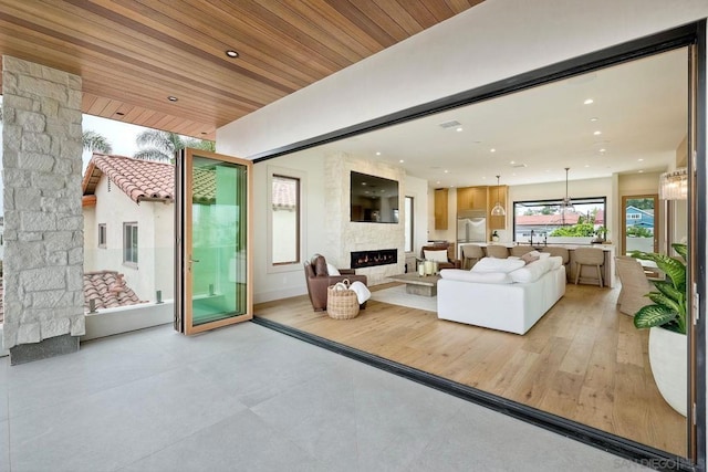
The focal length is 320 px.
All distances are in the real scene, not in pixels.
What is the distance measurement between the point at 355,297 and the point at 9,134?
4060 millimetres

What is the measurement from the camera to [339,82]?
3357 mm

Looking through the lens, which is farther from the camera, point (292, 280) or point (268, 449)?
point (292, 280)

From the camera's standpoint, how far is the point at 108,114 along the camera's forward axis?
459cm

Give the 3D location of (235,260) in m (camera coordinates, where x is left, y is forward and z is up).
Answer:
(1.70, 4.64, -0.35)

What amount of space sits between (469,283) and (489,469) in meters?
2.63

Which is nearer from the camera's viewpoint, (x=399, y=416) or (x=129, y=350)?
(x=399, y=416)

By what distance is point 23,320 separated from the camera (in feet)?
10.4

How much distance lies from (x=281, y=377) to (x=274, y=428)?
0.73 m

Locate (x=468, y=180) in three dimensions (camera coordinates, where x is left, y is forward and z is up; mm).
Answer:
(-3408, 9656, 1646)

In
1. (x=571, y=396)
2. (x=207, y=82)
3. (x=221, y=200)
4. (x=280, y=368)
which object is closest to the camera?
(x=571, y=396)

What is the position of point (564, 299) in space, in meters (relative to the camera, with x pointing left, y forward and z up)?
(-3.76, 5.79, -1.12)

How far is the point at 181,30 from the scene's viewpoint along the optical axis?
2664 mm

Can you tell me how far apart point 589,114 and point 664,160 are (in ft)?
14.0

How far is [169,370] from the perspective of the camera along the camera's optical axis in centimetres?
293

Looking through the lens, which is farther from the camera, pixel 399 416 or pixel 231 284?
pixel 231 284

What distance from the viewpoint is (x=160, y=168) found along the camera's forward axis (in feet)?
19.2

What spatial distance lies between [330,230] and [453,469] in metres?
5.22

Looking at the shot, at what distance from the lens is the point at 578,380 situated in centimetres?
270

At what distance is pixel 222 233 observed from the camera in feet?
14.8

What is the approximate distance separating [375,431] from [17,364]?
3.54m

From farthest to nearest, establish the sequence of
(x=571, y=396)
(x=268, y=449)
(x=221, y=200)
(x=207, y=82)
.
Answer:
(x=221, y=200) → (x=207, y=82) → (x=571, y=396) → (x=268, y=449)

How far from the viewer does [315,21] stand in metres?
2.54
